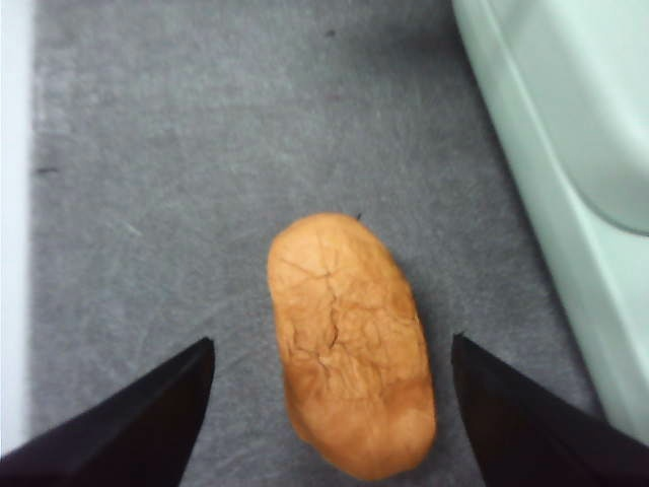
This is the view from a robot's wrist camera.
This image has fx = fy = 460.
end effector approach distance the potato at <347, 344> (centimetres) = 2
